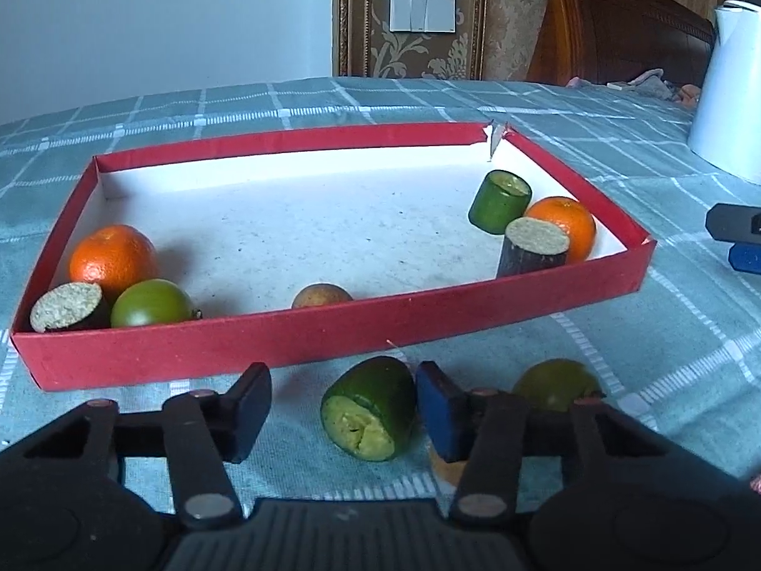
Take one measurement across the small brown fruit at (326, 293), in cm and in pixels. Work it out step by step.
Actual size ≈ 2.1 cm
Endpoints: (294, 297), (346, 291)
Size in pixels = √((346 − 294)² + (297 − 291)²) = 52 px
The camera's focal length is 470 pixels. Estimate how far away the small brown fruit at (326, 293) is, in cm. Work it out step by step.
Depth = focal length × actual size / size in pixels = 470 × 2.1 / 52 = 19.0 cm
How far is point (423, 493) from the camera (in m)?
0.139
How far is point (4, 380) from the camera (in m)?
0.165
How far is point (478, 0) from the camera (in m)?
0.921
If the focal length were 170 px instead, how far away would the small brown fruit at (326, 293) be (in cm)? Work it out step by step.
Depth = focal length × actual size / size in pixels = 170 × 2.1 / 52 = 6.9 cm
